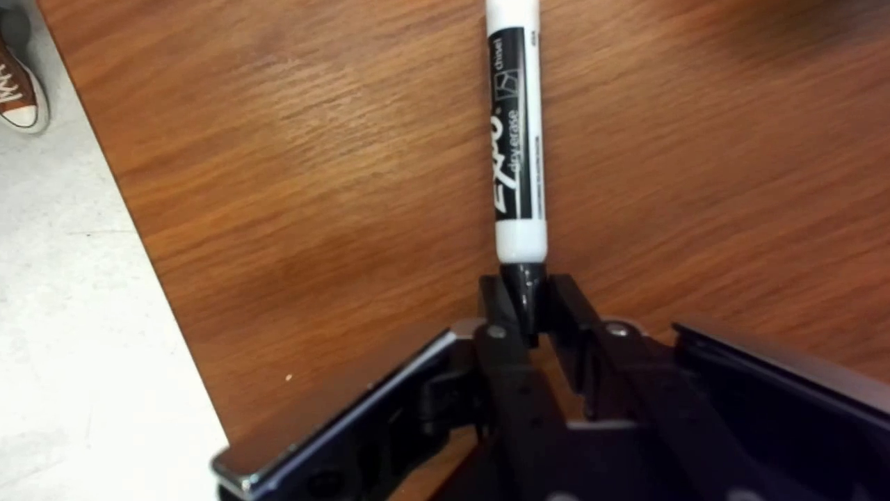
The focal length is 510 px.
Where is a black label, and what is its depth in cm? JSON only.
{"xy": [511, 172], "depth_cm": 16.3}
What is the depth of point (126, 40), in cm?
19.6
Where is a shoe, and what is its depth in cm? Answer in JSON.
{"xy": [23, 98], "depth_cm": 92.0}
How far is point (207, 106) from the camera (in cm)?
19.6
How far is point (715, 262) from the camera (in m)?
0.187
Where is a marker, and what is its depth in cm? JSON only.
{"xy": [517, 134], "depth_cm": 16.2}
